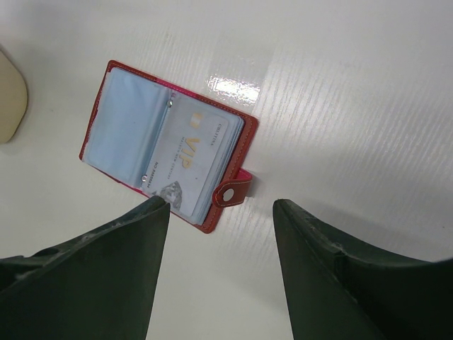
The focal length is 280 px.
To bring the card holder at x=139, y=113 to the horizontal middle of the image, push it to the right.
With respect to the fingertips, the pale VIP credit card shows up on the left side of the frame.
